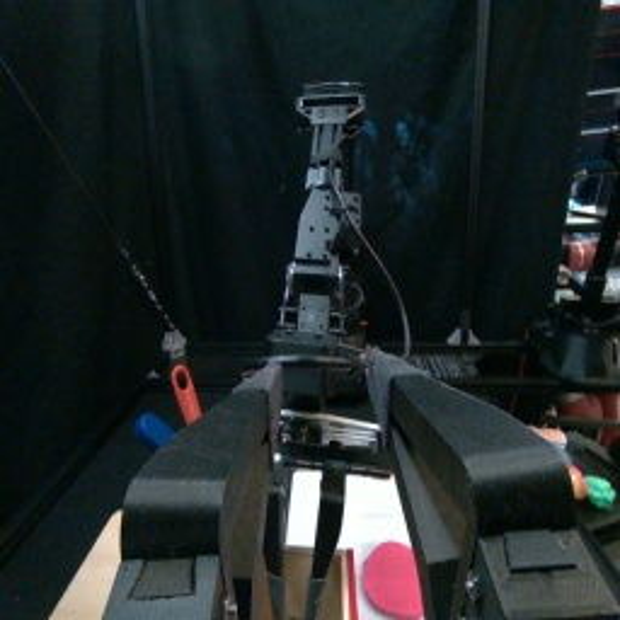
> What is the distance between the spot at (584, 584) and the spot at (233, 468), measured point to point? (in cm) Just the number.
6.6
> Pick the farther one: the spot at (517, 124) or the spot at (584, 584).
spot at (517, 124)
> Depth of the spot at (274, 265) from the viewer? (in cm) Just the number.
72.0
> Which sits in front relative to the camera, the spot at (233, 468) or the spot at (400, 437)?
spot at (233, 468)
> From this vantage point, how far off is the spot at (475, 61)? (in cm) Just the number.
64.9
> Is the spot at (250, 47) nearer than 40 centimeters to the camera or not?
no
